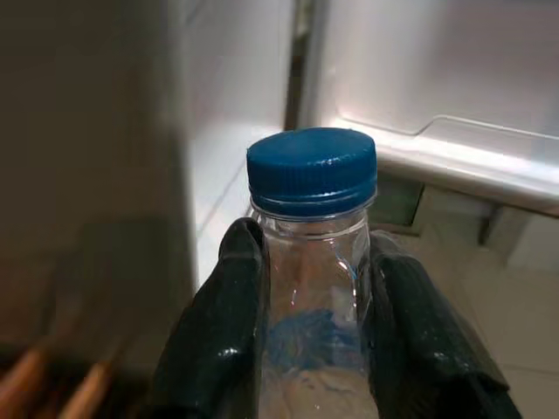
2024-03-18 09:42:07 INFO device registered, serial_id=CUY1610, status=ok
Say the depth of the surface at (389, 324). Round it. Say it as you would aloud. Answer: seven centimetres
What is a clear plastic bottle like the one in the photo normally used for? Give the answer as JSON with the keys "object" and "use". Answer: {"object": "plastic bottle", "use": "holding liquids such as drinks"}
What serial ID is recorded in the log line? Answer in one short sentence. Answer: The serial ID is CUY1610.
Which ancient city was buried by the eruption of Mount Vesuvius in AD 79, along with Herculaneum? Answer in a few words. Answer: The city of Pompeii
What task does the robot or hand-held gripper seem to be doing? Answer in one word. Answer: Grasping
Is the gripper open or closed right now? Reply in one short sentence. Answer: The gripper is closed around the object between its fingers.
